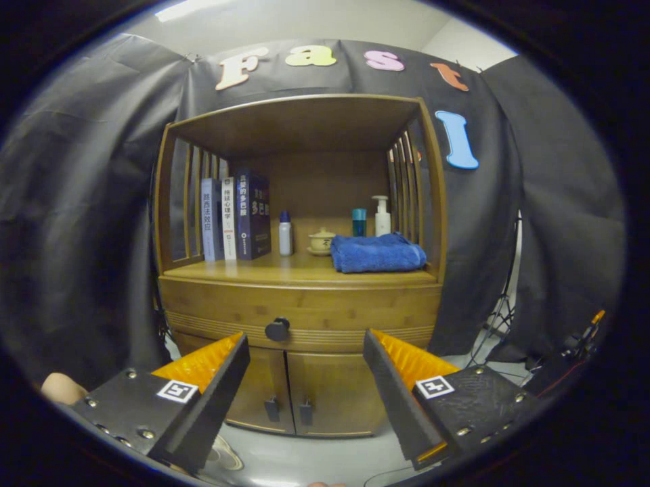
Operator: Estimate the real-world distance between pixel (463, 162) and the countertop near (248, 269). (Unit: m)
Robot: 0.945m
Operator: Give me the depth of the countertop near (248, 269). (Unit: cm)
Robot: 46.3cm
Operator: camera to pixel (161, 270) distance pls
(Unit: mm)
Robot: 387mm
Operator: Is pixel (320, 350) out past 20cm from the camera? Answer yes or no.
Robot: yes
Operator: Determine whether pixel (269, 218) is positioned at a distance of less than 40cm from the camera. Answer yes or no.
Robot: no
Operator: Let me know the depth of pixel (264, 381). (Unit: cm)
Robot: 40.0cm
